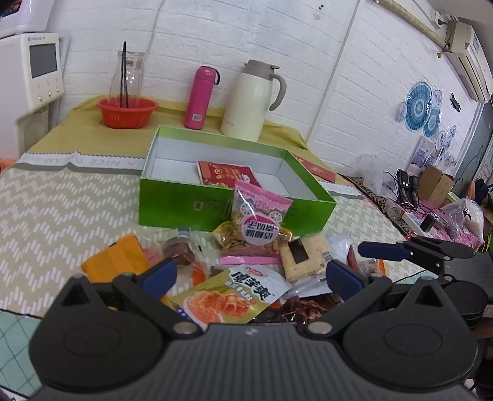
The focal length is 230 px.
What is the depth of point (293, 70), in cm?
72.9
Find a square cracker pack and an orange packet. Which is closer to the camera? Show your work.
Square cracker pack: pixel (303, 254), depth ≈ 26.7 cm
Orange packet: pixel (117, 262), depth ≈ 18.4 cm
Compare the depths: 18.4 < 26.7
Answer: orange packet
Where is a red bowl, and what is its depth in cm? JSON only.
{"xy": [126, 113], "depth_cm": 48.2}
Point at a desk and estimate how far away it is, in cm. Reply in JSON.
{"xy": [62, 197], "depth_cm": 24.9}
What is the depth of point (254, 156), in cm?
48.7
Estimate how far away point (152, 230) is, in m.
0.27
